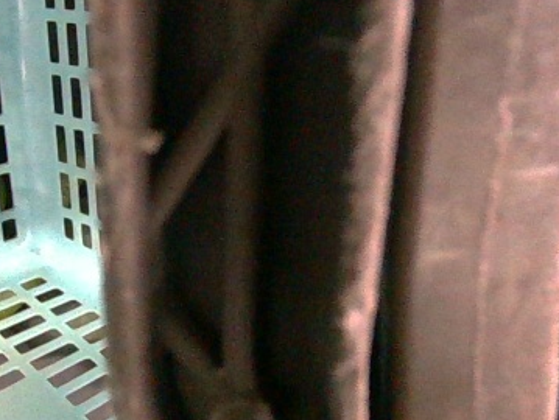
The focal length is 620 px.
**Question:** Pick the farther one: pixel <27, 374> or pixel <66, 201>.
**Answer:** pixel <66, 201>

**Question:** farther from camera: pixel <69, 187> or pixel <50, 411>?
**Answer:** pixel <69, 187>

**Question:** dist pixel <50, 411> to pixel <14, 125>? [mm]
**Answer:** 155

**Question:** So how far away from us is pixel <44, 293> in this picture? [mm]
**Answer:** 335

